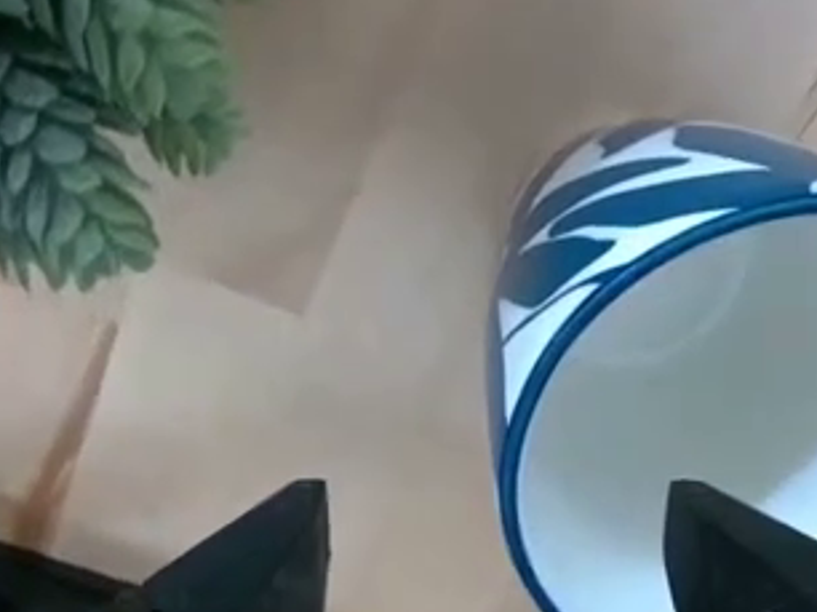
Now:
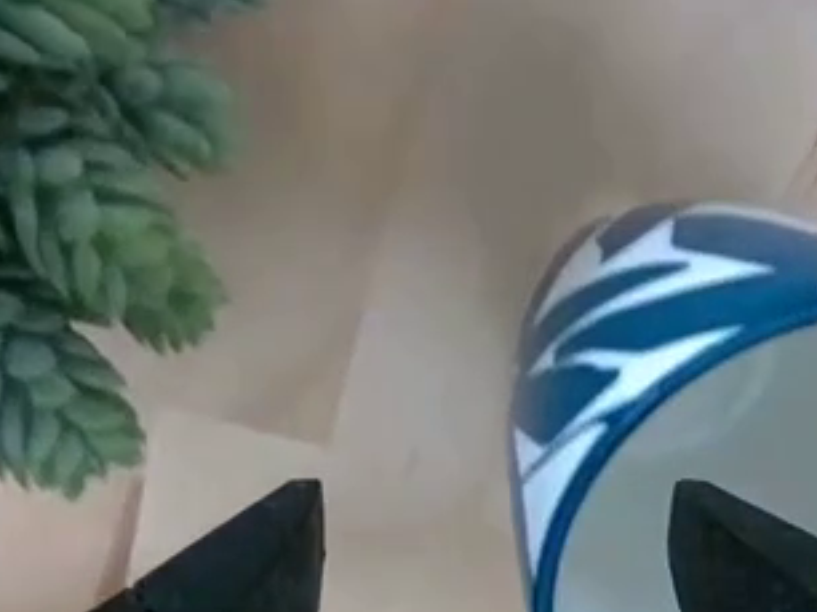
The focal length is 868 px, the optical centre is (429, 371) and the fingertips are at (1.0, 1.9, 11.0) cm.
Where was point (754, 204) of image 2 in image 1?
[752, 126]
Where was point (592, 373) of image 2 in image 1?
[588, 243]
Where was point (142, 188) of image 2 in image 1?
out of view
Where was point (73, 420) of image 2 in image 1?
[96, 211]
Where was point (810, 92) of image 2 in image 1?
[816, 35]
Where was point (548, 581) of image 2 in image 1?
[515, 445]
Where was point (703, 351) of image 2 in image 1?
[699, 226]
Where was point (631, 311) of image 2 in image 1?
[632, 194]
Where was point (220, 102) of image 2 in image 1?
out of view
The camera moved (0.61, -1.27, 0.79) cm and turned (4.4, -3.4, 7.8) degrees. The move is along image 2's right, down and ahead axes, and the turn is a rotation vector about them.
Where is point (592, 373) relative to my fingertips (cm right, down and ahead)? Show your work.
In image 1: (588, 243)
Lens distortion: small
Without the rotation = (588, 243) rotated by (-4.4, 3.4, -7.8) degrees = (626, 285)
Parallax in y = 285 - 373 = -88 px
Pixels from centre = 285 - 371 = -86 px
Depth = (focal length · move down - pixels from centre · move ahead) / parallax = (868 · (-1.27) - (-86) · 0.79) / (-88) = (-1102.36 - (-67.94)) / (-88) = -1034.42 / (-88) = 11.8 cm
Right of the camera = (x - centre x) · depth / focal length = (592 - 429) · 11.8 / 868 = 2.2 cm
Down from the camera = (y - centre y) · depth / focal length = (373 - 371) · 11.8 / 868 = 0.0 cm
From the fingertips = (right, down, depth) - fingertips = (2.2, 0.0, 11.8) - (1.0, 1.9, 11.0) = (1.2, -1.9, 0.8) cm
Is that point where the fingertips would close? maybe
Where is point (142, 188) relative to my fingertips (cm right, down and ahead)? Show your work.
In image 1: out of view, so can't triangulate
Estimated depth ≈ 10.8 cm
Right of the camera = (x - centre x) · depth / focal length = (142 - 429) · 10.8 / 868 = -3.6 cm
Down from the camera = (y - centre y) · depth / focal length = (188 - 371) · 10.8 / 868 = -2.3 cm
From the fingertips = (right, down, depth) - fingertips = (-3.6, -2.3, 10.8) - (1.0, 1.9, 11.0) = (-4.6, -4.2, -0.2) cm
Is that point where the fingertips would close? no
